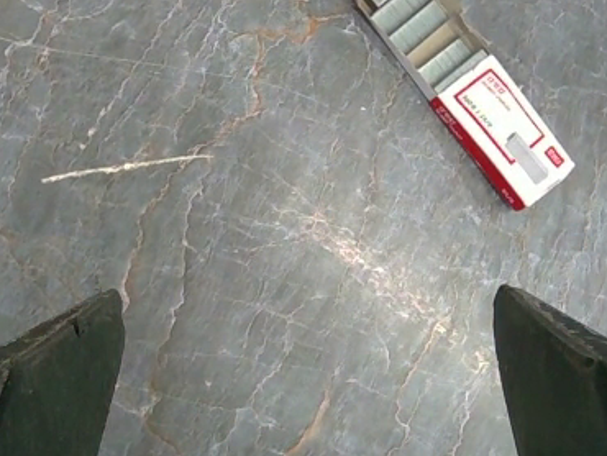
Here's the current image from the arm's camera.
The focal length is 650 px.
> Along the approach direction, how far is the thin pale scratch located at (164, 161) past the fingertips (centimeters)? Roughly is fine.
Around 12 cm.
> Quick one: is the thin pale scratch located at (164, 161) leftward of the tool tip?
Yes.
